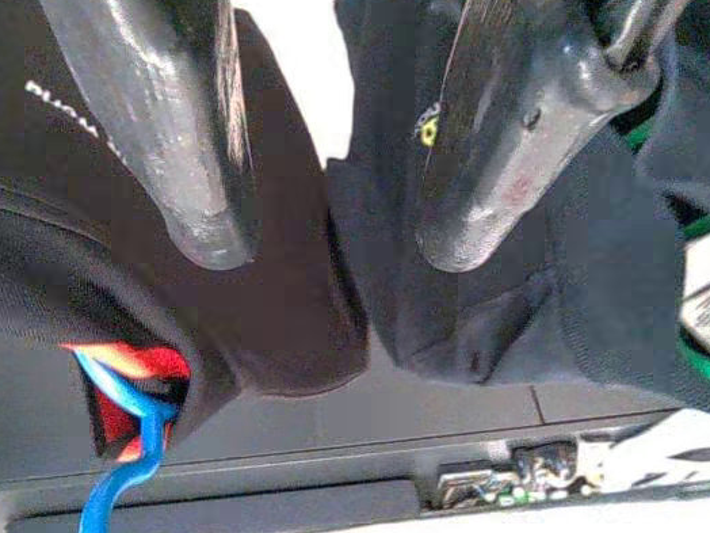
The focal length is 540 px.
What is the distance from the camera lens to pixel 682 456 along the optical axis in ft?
2.997

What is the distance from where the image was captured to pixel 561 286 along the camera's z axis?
20.0cm

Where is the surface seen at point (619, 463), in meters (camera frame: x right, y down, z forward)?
(0.458, 0.340, 0.929)

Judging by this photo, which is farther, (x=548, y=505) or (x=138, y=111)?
(x=548, y=505)

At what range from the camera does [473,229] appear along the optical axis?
86 mm

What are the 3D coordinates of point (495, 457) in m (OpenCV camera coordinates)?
(0.252, 0.345, 0.963)

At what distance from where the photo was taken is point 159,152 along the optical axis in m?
0.065

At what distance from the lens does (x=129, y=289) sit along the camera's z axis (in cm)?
17.3

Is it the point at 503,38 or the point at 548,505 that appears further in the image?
the point at 548,505

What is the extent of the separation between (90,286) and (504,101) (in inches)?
5.72

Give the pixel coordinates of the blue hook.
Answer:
[117,488]

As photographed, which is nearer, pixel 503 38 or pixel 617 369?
pixel 503 38

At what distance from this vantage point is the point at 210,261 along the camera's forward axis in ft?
0.306

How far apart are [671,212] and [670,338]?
0.040m

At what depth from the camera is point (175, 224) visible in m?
0.082

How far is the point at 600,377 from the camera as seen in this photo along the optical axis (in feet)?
0.633

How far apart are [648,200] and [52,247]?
188 mm

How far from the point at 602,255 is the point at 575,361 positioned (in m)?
0.040
